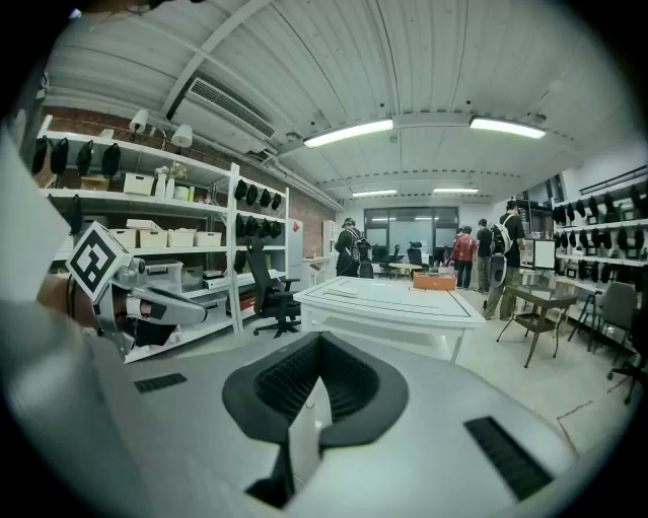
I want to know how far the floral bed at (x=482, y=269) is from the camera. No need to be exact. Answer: This photo doesn't show any floral bed.
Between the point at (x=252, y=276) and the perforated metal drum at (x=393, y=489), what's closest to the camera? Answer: I don't see any perforated metal drum in this image.
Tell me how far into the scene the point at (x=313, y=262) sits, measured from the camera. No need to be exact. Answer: 3.5 m
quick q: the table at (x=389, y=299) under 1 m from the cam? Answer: yes
